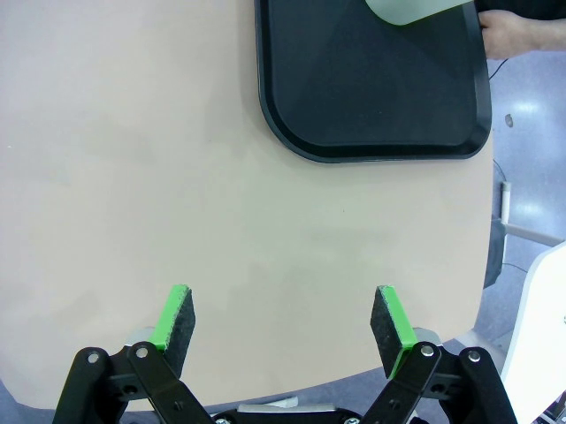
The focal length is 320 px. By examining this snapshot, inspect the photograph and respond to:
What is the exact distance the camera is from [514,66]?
4.095 ft

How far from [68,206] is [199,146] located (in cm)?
12.4

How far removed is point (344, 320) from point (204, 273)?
150 millimetres

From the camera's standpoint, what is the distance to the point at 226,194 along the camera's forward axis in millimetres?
260

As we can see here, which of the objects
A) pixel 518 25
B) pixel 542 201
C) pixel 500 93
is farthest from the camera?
pixel 542 201

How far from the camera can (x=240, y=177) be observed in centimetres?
26.0

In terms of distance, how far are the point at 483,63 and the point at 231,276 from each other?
1.205 ft

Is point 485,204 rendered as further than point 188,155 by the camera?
Yes

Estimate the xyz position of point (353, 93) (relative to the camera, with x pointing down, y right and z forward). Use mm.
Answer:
(-113, 62, 267)

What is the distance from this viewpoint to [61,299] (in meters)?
0.234

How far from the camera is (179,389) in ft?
0.239

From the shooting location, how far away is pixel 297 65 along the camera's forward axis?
9.85 inches

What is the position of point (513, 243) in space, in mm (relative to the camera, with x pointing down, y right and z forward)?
(129, 1219, 1390)

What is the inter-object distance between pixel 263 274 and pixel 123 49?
0.757 feet

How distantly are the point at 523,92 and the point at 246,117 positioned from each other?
1.787 metres

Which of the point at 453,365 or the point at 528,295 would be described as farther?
the point at 528,295

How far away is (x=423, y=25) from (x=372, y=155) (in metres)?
0.164

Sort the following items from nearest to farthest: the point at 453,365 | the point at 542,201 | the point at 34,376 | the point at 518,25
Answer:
the point at 453,365, the point at 34,376, the point at 518,25, the point at 542,201

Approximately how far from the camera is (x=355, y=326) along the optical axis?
1.052 feet

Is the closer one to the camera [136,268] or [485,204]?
[136,268]

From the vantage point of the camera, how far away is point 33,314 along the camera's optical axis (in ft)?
0.745

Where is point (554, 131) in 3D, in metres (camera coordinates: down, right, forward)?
(-0.542, 1.661, 1.401)

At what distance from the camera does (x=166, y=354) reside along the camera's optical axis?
9.0 cm
